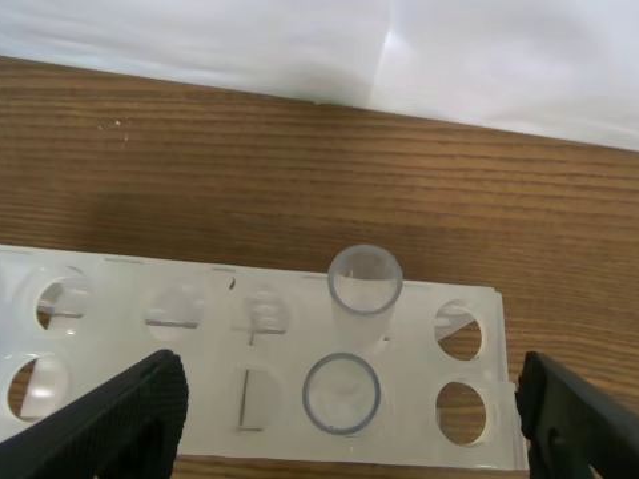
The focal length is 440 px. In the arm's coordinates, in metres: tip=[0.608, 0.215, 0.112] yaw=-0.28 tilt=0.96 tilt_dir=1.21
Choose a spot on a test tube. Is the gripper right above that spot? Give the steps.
Test tube: at (366, 273)
Spot straight below the gripper: (338, 396)
Gap right in the picture ~ 0.008 m
Gap up in the picture ~ 0.039 m
Picture right, in the arm's axes = (cos(yaw), sin(yaw)) = (cos(-0.28), sin(-0.28)) = (0.961, -0.276)
Picture up, in the arm's axes = (-sin(yaw), cos(yaw)) = (0.276, 0.961)
Move = gap right * picture right + gap up * picture up = 0.008 * (0.961, -0.276) + 0.039 * (0.276, 0.961) = (0.018, 0.035) m
New position = tip + move = (0.608, 0.215) + (0.018, 0.035) = (0.626, 0.250) m
Length of the move = sqrt(0.018**2 + 0.035**2) = 0.039 m
Lined up (within 0.02 m)? 0.039 >= 0.02, so no
